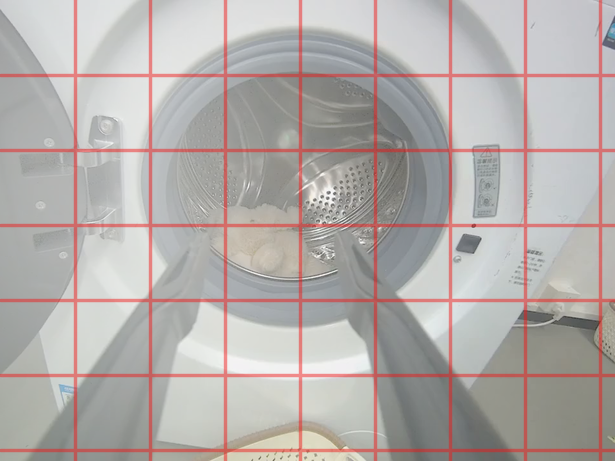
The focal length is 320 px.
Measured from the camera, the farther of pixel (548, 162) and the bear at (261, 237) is the bear at (261, 237).
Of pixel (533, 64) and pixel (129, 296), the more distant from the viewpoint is pixel (129, 296).
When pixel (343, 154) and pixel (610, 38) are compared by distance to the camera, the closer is pixel (610, 38).
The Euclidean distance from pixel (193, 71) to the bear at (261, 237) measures 31.0 centimetres.
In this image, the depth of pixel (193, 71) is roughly 28.5 centimetres.
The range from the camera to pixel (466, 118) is 31.4 centimetres.
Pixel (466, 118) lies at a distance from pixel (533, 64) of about 6.7 centimetres.
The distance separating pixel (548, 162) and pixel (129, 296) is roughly 49.6 centimetres.
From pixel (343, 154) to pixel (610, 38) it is 49.5 centimetres.
